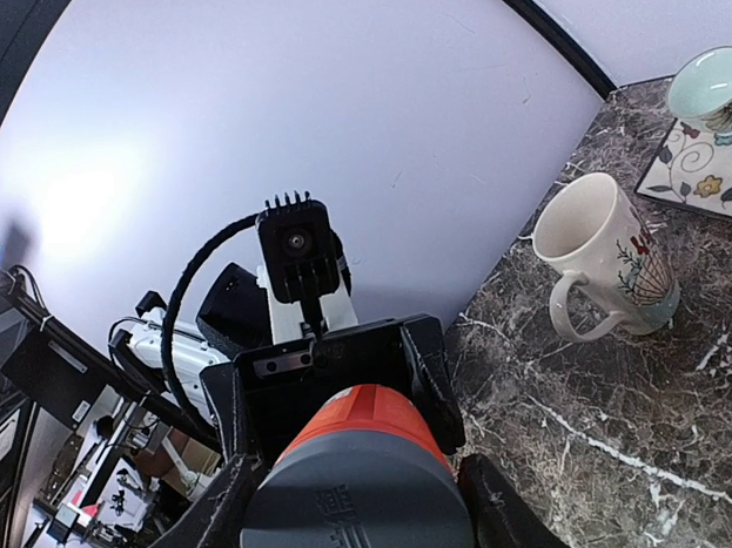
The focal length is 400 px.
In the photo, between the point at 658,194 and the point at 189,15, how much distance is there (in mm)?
734

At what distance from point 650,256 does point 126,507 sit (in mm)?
3834

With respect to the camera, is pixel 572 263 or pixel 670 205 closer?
pixel 572 263

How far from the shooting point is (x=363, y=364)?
213 mm

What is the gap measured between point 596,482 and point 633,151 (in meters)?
0.440

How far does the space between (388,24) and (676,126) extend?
0.473 metres

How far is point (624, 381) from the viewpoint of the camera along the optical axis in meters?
0.307

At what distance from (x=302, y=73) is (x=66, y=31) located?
46.8 cm

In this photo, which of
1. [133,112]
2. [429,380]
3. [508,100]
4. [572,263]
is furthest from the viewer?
[508,100]

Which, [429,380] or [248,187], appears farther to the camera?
[248,187]

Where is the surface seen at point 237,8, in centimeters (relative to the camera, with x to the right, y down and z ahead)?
(-21.1, -44.2, 54.7)

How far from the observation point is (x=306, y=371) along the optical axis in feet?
0.699

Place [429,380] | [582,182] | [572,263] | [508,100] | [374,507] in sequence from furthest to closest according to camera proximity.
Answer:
1. [508,100]
2. [582,182]
3. [572,263]
4. [429,380]
5. [374,507]

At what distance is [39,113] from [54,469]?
4988mm

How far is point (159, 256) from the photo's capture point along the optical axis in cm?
63.0

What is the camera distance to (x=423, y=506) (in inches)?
2.84

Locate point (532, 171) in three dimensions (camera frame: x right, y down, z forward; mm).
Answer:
(301, -183, 668)

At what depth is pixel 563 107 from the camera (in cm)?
65.0

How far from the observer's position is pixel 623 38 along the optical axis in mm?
495

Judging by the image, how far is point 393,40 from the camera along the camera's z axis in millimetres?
596

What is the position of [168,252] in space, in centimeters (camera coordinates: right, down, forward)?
(-33.7, -3.6, 63.1)

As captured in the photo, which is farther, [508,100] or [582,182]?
[508,100]

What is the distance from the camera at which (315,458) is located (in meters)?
0.075
